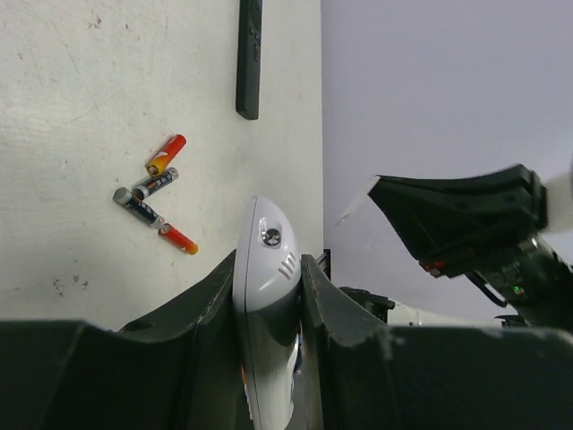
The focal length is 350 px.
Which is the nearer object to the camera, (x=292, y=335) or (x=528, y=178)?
(x=292, y=335)

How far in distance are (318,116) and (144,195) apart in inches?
22.92

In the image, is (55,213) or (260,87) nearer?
(55,213)

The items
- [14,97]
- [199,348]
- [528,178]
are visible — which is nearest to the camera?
[199,348]

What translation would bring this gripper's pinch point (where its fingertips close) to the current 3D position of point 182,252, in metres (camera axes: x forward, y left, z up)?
(0.139, 0.079, -0.010)

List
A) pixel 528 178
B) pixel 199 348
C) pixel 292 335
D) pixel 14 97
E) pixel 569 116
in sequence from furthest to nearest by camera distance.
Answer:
pixel 569 116
pixel 528 178
pixel 14 97
pixel 292 335
pixel 199 348

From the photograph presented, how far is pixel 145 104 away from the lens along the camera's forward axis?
244 mm

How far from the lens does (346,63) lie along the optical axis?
2.597 feet

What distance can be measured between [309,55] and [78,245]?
1.960 feet

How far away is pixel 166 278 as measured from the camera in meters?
0.27

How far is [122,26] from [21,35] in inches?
2.84

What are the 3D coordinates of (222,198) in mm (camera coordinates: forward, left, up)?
(354, 62, 21)

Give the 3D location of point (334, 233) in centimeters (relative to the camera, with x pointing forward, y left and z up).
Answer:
(85.1, -12.0, -3.5)

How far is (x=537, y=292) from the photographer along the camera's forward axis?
280 mm

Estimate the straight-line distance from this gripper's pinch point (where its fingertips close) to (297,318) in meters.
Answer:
0.04

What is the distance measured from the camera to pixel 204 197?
322 millimetres

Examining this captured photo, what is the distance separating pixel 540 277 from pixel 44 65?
0.36 m

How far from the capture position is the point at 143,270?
0.25 meters

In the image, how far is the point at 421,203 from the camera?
0.948 ft

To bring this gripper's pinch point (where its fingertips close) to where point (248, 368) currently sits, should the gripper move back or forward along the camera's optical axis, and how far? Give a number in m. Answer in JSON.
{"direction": "back", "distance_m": 0.036}

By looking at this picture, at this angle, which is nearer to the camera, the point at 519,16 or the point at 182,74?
the point at 182,74

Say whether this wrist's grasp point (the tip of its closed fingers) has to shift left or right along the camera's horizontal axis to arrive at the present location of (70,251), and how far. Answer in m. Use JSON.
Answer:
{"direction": "left", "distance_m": 0.111}

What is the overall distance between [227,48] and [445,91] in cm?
55.5

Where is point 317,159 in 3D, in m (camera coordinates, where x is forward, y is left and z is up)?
(0.750, -0.070, 0.127)

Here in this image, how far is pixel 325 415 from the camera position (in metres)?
0.07

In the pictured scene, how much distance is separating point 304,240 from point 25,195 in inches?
20.70

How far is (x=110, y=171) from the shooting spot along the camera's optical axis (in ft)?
0.70
